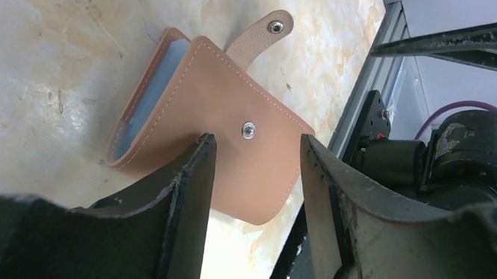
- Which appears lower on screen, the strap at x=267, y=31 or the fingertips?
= The fingertips.
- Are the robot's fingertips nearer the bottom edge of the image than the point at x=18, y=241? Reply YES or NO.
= NO.
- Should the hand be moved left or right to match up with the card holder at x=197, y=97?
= left
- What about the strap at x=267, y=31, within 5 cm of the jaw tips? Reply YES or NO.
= NO.
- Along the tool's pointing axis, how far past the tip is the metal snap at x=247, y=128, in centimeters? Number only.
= 1.6
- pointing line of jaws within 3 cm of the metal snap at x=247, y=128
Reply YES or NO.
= YES.
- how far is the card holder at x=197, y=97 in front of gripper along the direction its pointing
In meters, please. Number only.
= 0.013
